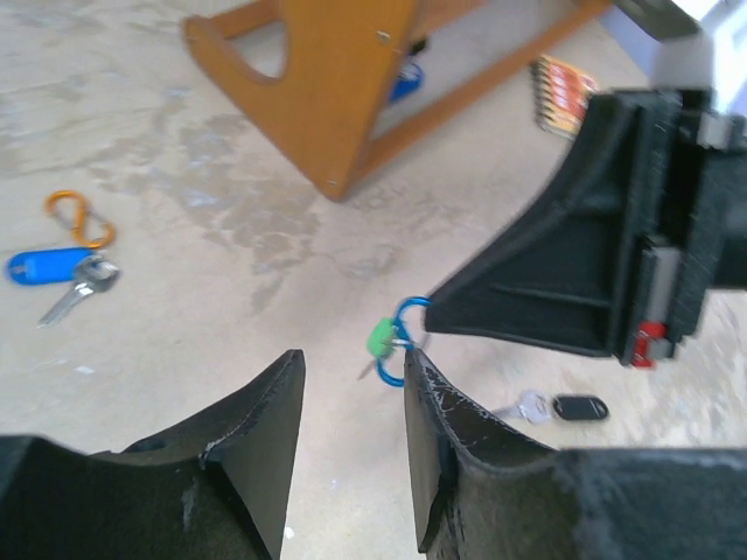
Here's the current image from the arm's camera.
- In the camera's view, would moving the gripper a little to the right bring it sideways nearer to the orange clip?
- no
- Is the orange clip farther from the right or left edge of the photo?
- right
